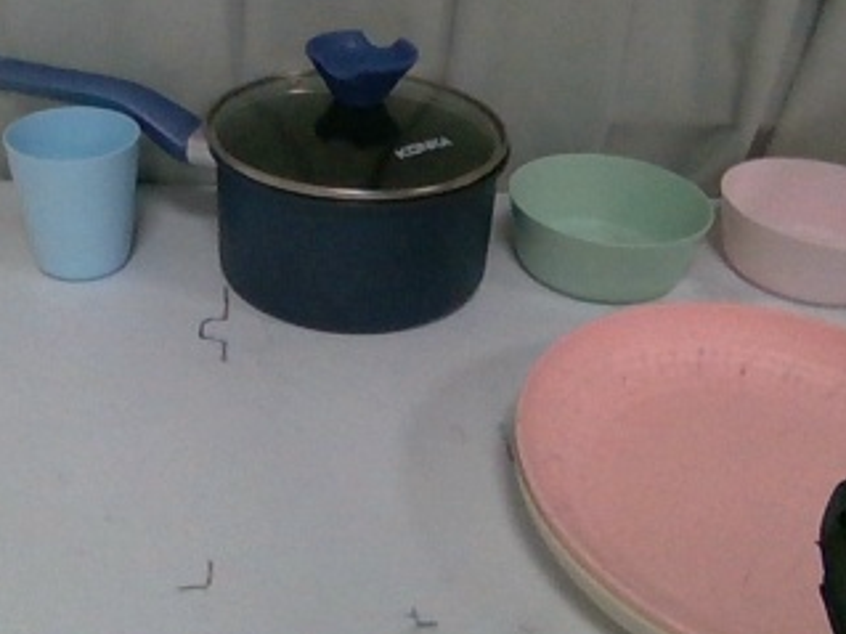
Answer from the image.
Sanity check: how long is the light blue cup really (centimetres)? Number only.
10.2
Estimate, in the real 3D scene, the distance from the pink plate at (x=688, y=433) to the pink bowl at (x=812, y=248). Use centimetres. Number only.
17.2
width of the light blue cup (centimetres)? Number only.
6.3
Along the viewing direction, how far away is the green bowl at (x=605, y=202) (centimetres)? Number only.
67.6
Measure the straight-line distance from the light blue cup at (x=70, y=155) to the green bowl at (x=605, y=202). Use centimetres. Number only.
33.7
